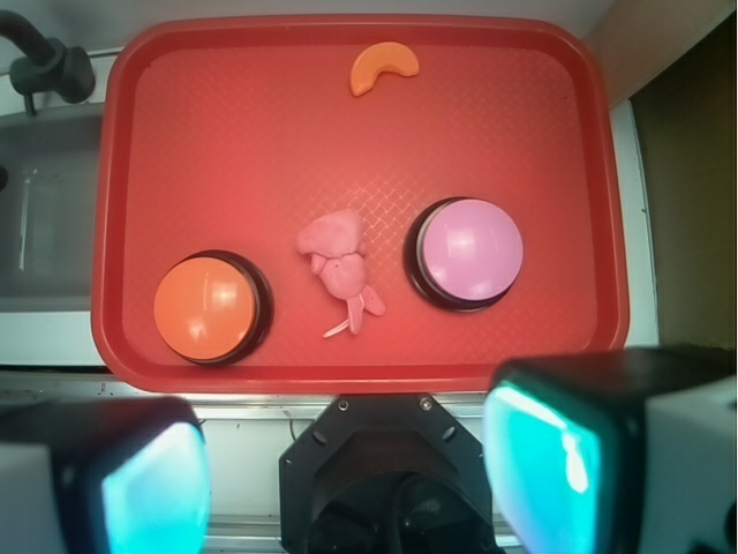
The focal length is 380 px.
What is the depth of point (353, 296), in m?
0.273
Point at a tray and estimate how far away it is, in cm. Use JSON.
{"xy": [230, 115], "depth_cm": 30.6}
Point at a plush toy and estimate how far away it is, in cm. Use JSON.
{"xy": [341, 275], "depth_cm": 26.6}
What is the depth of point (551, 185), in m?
0.305
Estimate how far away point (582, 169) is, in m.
0.307
